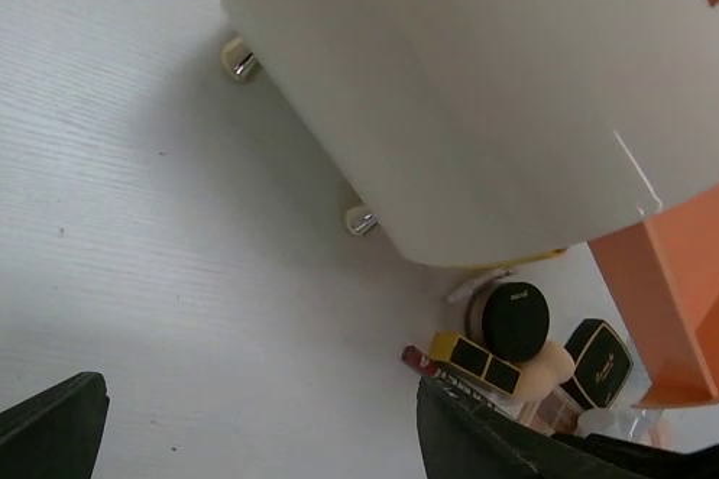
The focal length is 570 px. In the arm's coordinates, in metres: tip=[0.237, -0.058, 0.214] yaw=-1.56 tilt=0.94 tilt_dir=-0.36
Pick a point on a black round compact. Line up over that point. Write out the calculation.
Black round compact: pixel (509, 311)
Where the gripper would land: (115, 342)
Offset right in the picture ~ 0.283 m
Offset up in the picture ~ 0.017 m
Picture right, in the arm's axes = (cos(yaw), sin(yaw)) = (cos(-1.56), sin(-1.56)) = (0.011, -1.000)
Picture up, in the arm's axes = (-sin(yaw), cos(yaw)) = (1.000, 0.011)
Move = offset right * picture right + offset up * picture up = 0.283 * (0.011, -1.000) + 0.017 * (1.000, 0.011) = (0.020, -0.283) m
Goal = tip + move = (0.237, -0.058) + (0.020, -0.283) = (0.257, -0.341) m
Distance to move = sqrt(0.020**2 + (-0.283)**2) = 0.284 m
Lined up before the move (within 0.02 m)? 0.284 >= 0.02, so no
